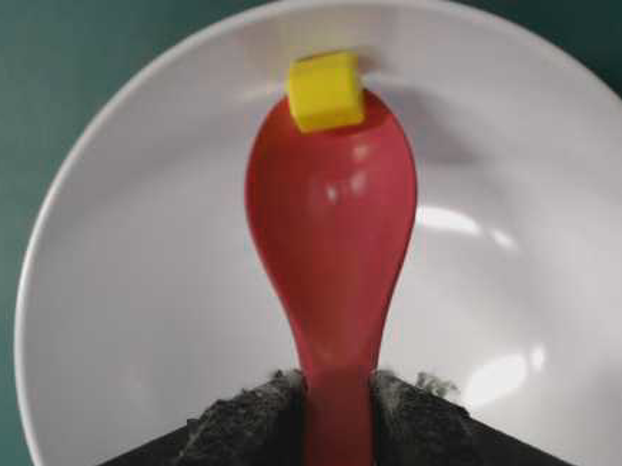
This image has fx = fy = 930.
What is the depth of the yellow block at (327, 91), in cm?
18.9
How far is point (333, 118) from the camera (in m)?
0.18
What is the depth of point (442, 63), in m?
0.19
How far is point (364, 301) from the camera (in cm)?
17.2
